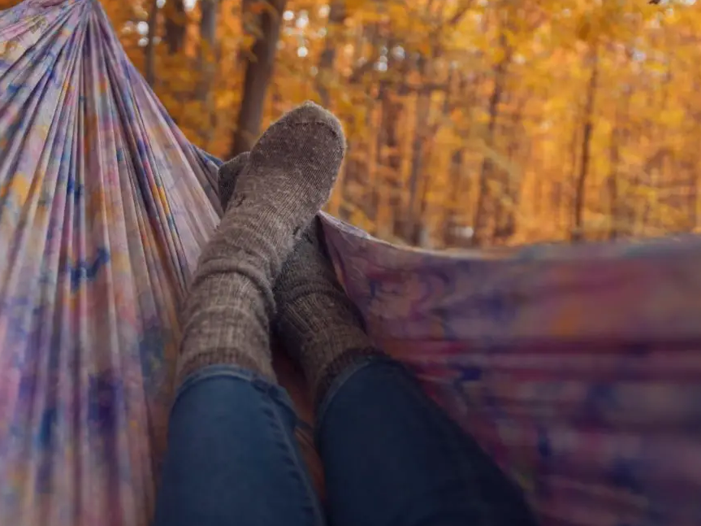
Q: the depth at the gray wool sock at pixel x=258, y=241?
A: 31.6 inches
